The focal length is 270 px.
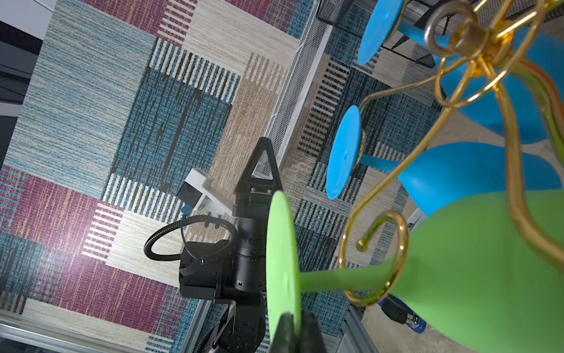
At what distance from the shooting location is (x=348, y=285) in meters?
0.12

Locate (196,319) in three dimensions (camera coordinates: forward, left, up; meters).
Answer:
(0.732, 0.220, -0.350)

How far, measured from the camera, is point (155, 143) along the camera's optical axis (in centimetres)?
69.7

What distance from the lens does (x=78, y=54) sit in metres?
0.66

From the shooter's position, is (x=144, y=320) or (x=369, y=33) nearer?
(x=369, y=33)

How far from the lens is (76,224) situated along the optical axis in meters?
0.70

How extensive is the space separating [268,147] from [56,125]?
600 mm

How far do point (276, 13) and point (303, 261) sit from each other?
62.2 centimetres

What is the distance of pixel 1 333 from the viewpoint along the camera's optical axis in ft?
2.23

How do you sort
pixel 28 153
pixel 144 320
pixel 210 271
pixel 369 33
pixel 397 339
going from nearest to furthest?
pixel 369 33 < pixel 210 271 < pixel 397 339 < pixel 28 153 < pixel 144 320

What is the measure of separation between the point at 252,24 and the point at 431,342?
75.1 cm

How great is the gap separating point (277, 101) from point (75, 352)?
0.76 m

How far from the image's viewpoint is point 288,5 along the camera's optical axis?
695mm

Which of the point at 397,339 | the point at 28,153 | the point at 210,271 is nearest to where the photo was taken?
the point at 210,271

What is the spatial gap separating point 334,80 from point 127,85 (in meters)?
0.51

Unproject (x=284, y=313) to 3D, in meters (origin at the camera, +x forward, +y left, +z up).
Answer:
(0.092, -0.001, -0.043)

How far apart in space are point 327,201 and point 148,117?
500 mm

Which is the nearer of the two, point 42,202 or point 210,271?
point 210,271

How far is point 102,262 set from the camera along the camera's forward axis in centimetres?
71.5

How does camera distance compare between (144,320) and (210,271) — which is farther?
(144,320)

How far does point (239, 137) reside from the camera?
2.354 feet

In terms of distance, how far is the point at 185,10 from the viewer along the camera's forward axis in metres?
0.67

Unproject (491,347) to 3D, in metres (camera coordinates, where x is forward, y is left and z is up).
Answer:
(0.123, -0.099, -0.075)
